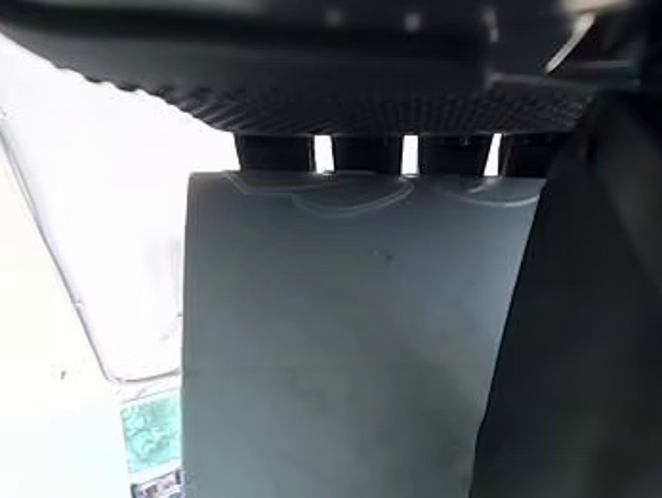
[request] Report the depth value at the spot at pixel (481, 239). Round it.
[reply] The depth of the spot at pixel (481, 239) is 0.09 m.
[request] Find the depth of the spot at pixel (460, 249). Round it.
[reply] The photo places the spot at pixel (460, 249) at a depth of 0.09 m.
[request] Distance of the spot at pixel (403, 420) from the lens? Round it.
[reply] From the lens, the spot at pixel (403, 420) is about 0.08 m away.
